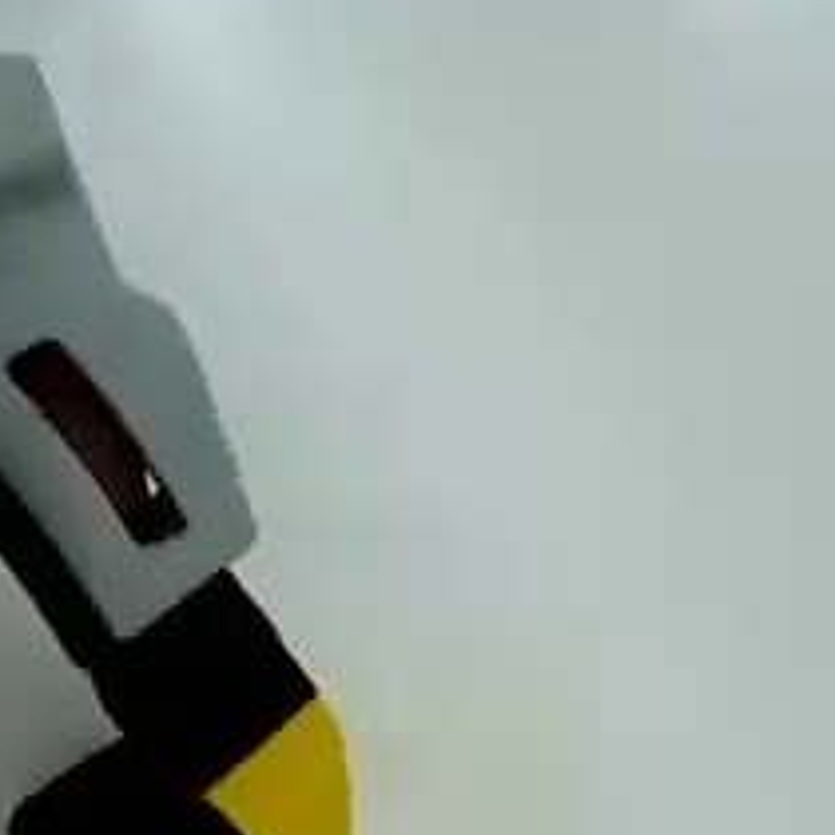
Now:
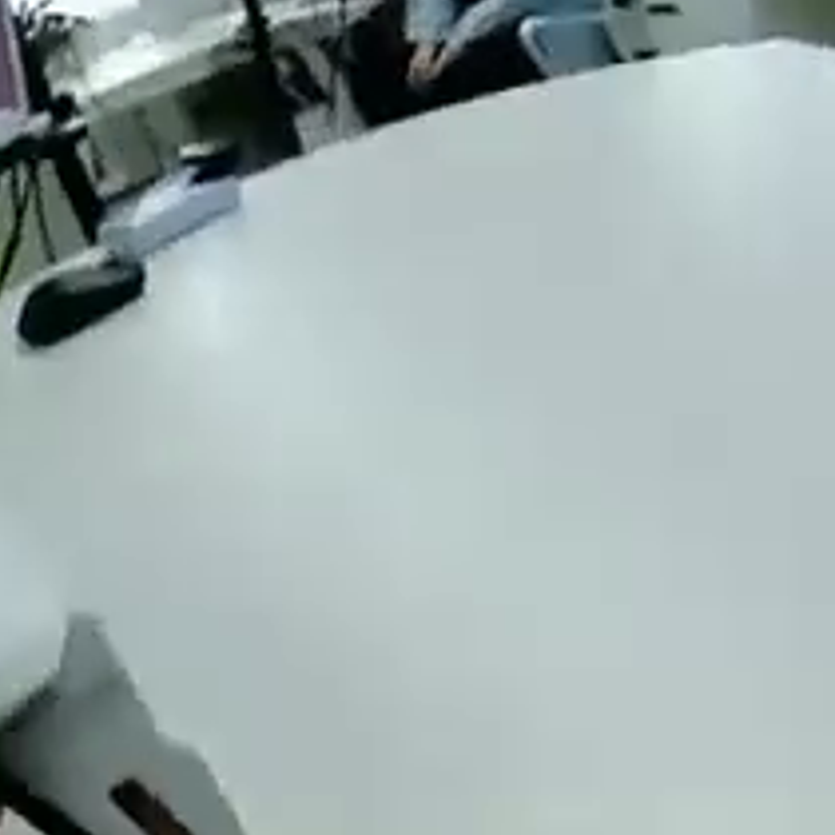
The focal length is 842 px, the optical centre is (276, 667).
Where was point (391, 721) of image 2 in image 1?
[385, 391]
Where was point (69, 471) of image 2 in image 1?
hidden
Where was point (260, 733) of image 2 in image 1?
[207, 381]
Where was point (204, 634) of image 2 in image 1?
[146, 258]
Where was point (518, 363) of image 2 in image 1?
[567, 51]
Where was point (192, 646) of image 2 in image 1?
[129, 270]
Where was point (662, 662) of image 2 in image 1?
[727, 398]
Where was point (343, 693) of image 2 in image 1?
[324, 348]
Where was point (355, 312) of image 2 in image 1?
out of view
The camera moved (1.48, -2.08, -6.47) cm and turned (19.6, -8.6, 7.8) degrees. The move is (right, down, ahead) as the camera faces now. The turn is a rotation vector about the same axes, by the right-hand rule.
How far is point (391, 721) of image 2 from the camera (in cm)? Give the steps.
In image 1: (385, 391)
Lens distortion: too large to triangulate
Depth: about 26.4 cm
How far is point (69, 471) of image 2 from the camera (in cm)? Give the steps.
In image 1: hidden, so can't triangulate
Depth: about 43.0 cm
